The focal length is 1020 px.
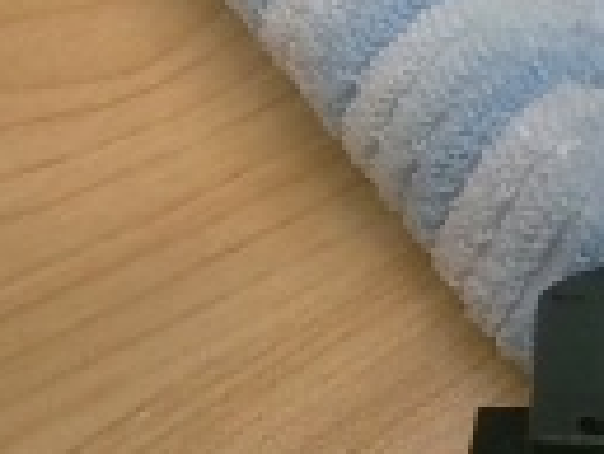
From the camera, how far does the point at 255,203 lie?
0.136m

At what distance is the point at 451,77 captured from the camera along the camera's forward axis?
0.104 m

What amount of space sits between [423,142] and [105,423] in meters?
0.048

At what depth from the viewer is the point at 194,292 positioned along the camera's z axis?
130mm

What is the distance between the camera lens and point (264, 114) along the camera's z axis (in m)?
0.145

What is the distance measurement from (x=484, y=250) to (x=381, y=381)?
25 mm

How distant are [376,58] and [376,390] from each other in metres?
0.037

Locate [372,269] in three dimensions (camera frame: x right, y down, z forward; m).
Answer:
(0.009, 0.005, 0.127)

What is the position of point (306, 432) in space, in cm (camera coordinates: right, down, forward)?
(0.1, 2.3, 11.6)

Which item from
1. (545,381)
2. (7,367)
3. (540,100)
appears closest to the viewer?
(545,381)

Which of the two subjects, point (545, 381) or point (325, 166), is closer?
point (545, 381)

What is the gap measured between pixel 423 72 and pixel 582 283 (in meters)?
0.029

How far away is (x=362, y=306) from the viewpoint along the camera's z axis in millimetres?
125

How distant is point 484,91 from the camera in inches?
4.00

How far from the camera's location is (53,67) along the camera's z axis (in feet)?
0.510

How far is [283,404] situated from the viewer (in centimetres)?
11.8

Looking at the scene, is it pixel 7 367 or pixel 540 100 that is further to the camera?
pixel 7 367

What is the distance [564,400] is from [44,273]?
78mm

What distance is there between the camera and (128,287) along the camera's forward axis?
131 millimetres

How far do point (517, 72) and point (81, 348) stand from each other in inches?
2.38

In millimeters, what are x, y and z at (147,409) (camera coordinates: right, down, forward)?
(-17, 21, 121)

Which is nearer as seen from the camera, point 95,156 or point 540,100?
point 540,100

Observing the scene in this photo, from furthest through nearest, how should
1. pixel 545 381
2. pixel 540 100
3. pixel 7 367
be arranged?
pixel 7 367
pixel 540 100
pixel 545 381
